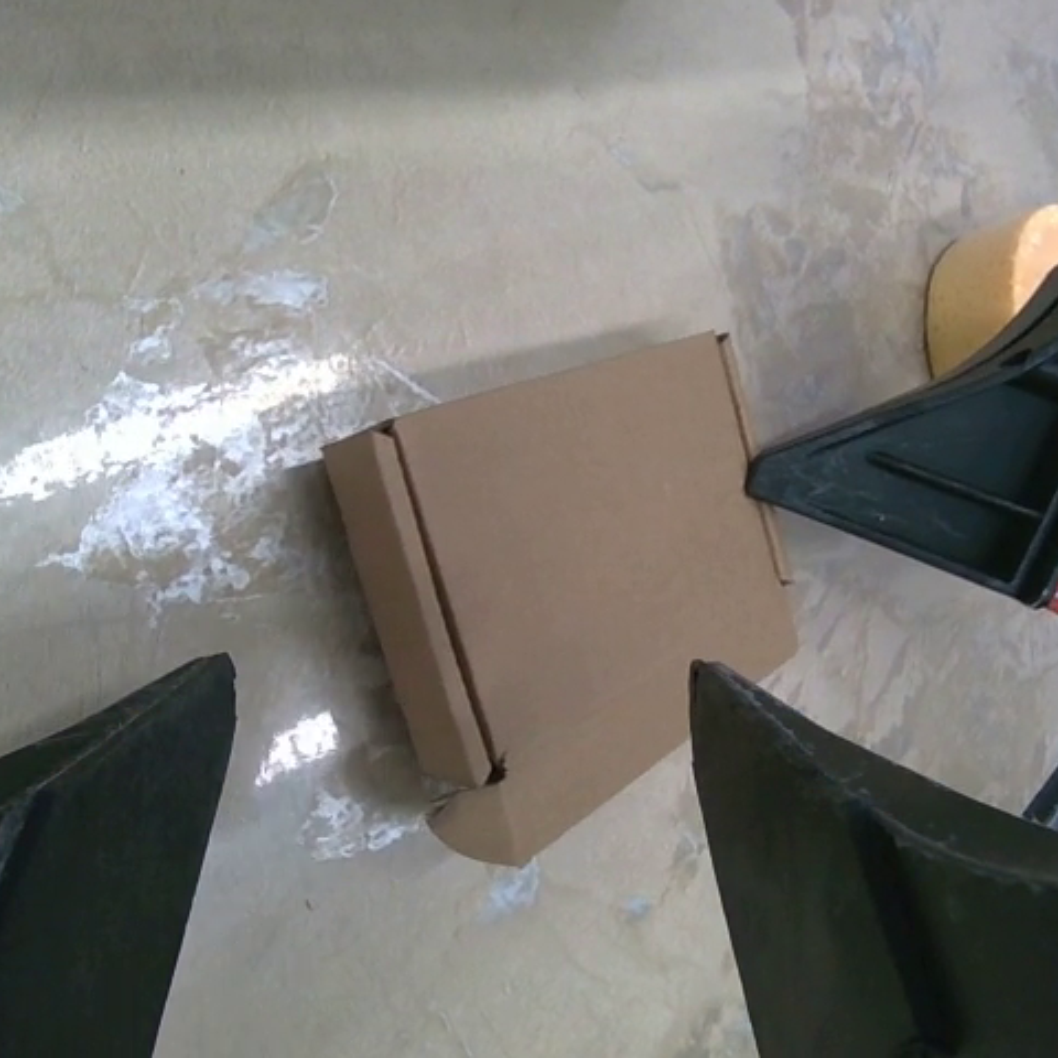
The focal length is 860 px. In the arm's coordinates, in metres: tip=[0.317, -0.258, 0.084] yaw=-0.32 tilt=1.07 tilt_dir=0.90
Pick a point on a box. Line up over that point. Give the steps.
Box: pixel (563, 541)
Going straight down, the gripper lands at: (309, 668)
Gap right in the picture ≈ 0.052 m
Gap up in the picture ≈ 0.032 m
Picture right, in the arm's axes = (cos(yaw), sin(yaw)) = (cos(-0.32), sin(-0.32)) = (0.949, -0.315)
Picture up, in the arm's axes = (-sin(yaw), cos(yaw)) = (0.315, 0.949)
Move = gap right * picture right + gap up * picture up = 0.052 * (0.949, -0.315) + 0.032 * (0.315, 0.949) = (0.059, 0.014) m
New position = tip + move = (0.317, -0.258) + (0.059, 0.014) = (0.376, -0.244) m
Length of the move = sqrt(0.059^2 + 0.014^2) = 0.061 m
Lined up before moving (within 0.02 m)? 0.061 >= 0.02, so no
